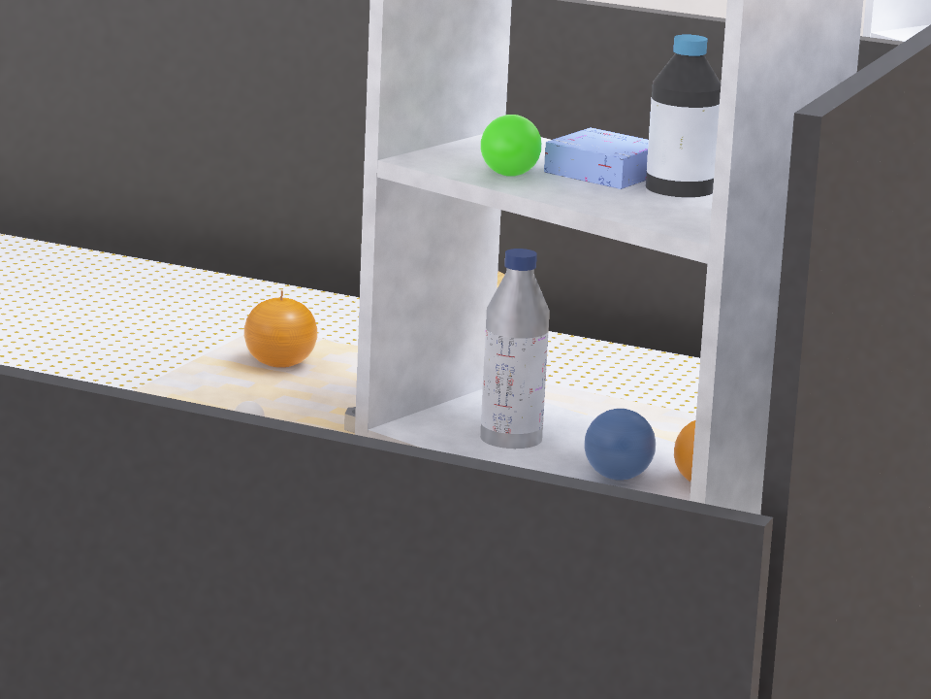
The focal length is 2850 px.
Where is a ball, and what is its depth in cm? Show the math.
Location: (511, 145)
Edges: (489, 166), (532, 123)
Apparent size = sqrt((532 - 489)**2 + (166 - 123)**2) = 61 px
Real size ~ 5.6 cm
Depth = focal length * real size / apparent size = 2850 * 5.6 / 61 = 261.6 cm
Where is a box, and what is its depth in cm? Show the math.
Location: (598, 157)
Edges: (545, 145), (646, 166)
Apparent size = sqrt((646 - 545)**2 + (166 - 145)**2) = 103 px
Real size ~ 9.6 cm
Depth = focal length * real size / apparent size = 2850 * 9.6 / 103 = 265.6 cm
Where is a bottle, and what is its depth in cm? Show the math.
Location: (515, 357)
Edges: (510, 448), (521, 248)
Apparent size = sqrt((521 - 510)**2 + (448 - 248)**2) = 200 px
Real size ~ 19.2 cm
Depth = focal length * real size / apparent size = 2850 * 19.2 / 200 = 273.6 cm
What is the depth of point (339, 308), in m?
3.17
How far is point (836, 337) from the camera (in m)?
2.11
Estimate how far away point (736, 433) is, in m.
2.52
